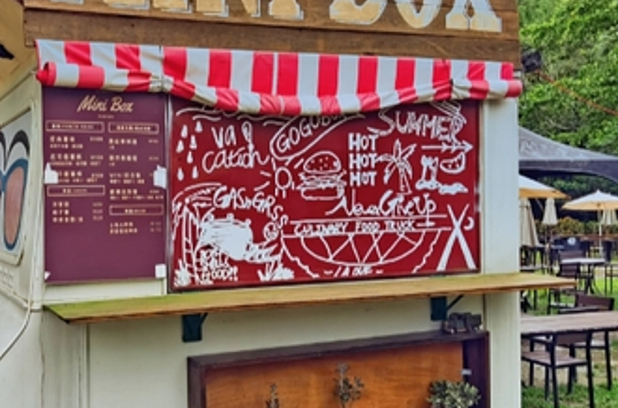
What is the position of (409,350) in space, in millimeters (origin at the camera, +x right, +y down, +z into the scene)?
(499, 773, 3867)

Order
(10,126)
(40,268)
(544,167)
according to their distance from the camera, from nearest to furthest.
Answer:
(40,268) → (10,126) → (544,167)

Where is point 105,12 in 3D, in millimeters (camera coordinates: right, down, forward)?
(-919, -867, 3117)

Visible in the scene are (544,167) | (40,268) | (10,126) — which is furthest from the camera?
(544,167)

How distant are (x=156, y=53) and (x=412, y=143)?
145 cm

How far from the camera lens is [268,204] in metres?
3.47

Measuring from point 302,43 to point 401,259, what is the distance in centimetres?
122

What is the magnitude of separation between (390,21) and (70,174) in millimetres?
1899

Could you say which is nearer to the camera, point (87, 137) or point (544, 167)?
point (87, 137)

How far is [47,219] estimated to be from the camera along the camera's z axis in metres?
2.92

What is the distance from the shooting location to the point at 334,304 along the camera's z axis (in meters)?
3.48

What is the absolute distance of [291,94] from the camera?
11.6 ft

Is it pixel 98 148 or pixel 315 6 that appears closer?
pixel 98 148

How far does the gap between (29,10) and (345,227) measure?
6.02 feet

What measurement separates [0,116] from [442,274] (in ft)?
8.43

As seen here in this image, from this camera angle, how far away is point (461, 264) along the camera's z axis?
13.2 feet

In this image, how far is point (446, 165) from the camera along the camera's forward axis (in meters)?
3.99

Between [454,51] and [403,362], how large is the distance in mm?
1685

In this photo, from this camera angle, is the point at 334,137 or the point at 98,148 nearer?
the point at 98,148

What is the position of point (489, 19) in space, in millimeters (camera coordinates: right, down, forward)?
(954, -1010, 4200)

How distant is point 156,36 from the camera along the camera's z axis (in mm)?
3251

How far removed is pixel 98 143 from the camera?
304 cm

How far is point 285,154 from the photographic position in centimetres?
353
